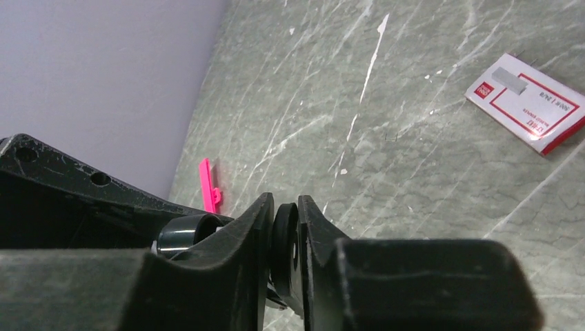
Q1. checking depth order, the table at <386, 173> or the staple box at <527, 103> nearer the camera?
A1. the staple box

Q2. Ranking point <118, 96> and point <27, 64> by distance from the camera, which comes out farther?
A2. point <118, 96>

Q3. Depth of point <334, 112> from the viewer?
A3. 35.0 centimetres

